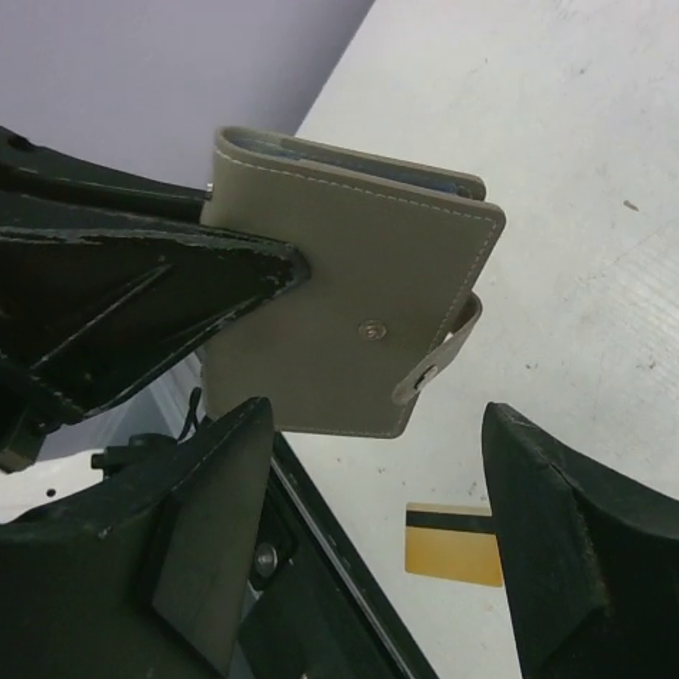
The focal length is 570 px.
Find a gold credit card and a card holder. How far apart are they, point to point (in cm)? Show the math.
Gold credit card: pixel (452, 543), depth ≈ 42.1 cm
Card holder: pixel (395, 236), depth ≈ 15.6 cm
Offset across the image ≈ 18.7 cm
Depth offset = 42.1 - 15.6 = 26.5 cm
Distance = √(offset across the image² + depth offset²) = √(18.7² + 26.5²) = 32.4 cm
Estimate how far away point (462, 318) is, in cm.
18.3
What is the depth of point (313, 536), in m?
0.511
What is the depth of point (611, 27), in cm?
42.2
